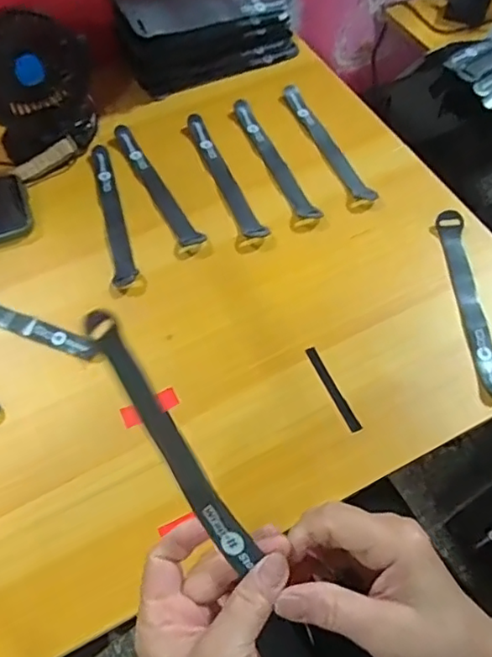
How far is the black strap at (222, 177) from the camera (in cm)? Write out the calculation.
Endpoints: (187, 118), (259, 238)
Real size: about 14.9 cm
Size in pixels = sqrt((259 - 187)^2 + (238 - 118)^2) = 140 px
Focal length: about 570 px
Depth = focal length * real size / size in pixels = 570 * 14.9 / 140 = 60.7 cm
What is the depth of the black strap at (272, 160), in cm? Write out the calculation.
Endpoints: (234, 103), (312, 221)
Real size: about 15.3 cm
Size in pixels = sqrt((312 - 234)^2 + (221 - 103)^2) = 141 px
Depth = focal length * real size / size in pixels = 570 * 15.3 / 141 = 61.9 cm
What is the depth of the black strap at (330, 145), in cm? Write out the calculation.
Endpoints: (284, 88), (370, 202)
Real size: about 15.8 cm
Size in pixels = sqrt((370 - 284)^2 + (202 - 88)^2) = 143 px
Depth = focal length * real size / size in pixels = 570 * 15.8 / 143 = 63.0 cm
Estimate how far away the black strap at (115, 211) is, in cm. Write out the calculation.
Endpoints: (102, 145), (127, 289)
Real size: about 15.1 cm
Size in pixels = sqrt((127 - 102)^2 + (289 - 145)^2) = 146 px
Depth = focal length * real size / size in pixels = 570 * 15.1 / 146 = 59.0 cm
